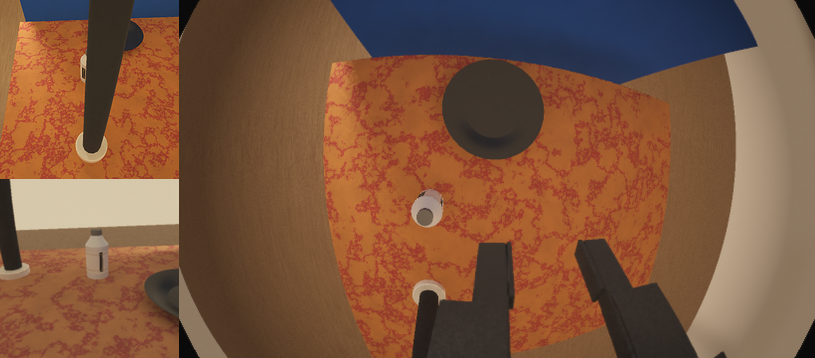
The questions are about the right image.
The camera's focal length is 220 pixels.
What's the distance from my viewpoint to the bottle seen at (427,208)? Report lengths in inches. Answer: Maybe 14.8 inches.
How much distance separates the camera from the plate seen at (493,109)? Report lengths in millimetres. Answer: Close to 491 millimetres.
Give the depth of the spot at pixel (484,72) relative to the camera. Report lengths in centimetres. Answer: Maybe 46.6 centimetres.
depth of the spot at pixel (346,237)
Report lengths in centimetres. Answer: It's about 44.5 centimetres away.
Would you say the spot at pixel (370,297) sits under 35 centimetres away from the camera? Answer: no
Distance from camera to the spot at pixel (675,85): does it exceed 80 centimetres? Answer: yes
